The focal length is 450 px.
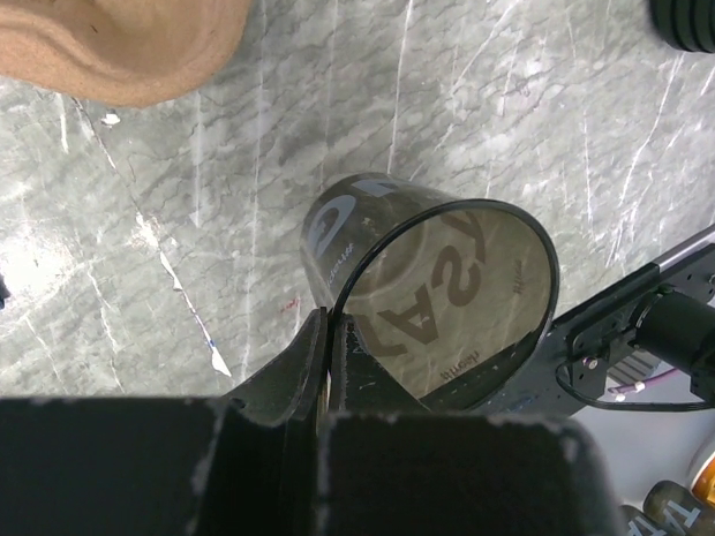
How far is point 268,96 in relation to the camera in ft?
0.71

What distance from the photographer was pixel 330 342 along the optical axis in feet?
0.40

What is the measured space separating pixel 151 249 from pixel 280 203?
0.07 m

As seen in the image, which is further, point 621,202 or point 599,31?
point 621,202

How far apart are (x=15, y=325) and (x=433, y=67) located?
9.67 inches

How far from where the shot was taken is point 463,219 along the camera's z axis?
185mm

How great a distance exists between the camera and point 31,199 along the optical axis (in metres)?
0.19

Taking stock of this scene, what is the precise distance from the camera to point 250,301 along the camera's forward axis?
25.4 centimetres

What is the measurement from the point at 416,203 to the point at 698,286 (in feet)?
1.45

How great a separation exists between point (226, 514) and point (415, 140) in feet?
0.80

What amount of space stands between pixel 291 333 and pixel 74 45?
18.6 cm

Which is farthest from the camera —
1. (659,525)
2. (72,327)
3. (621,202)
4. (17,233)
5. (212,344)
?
(659,525)

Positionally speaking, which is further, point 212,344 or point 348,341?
point 212,344

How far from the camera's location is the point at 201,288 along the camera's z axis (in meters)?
0.24

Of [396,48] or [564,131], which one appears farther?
[564,131]

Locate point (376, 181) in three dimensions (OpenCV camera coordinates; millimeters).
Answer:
(9, -39, 205)

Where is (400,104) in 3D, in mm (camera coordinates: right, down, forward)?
(24, -89, 246)

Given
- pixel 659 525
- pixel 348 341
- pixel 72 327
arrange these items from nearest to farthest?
pixel 348 341 < pixel 72 327 < pixel 659 525

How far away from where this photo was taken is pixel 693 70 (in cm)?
33.8

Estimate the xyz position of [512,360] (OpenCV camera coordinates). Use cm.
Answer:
(6.0, 3.6, 17.5)

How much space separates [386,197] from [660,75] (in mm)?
282

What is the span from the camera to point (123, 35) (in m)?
0.15

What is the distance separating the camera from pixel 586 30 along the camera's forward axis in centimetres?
28.1
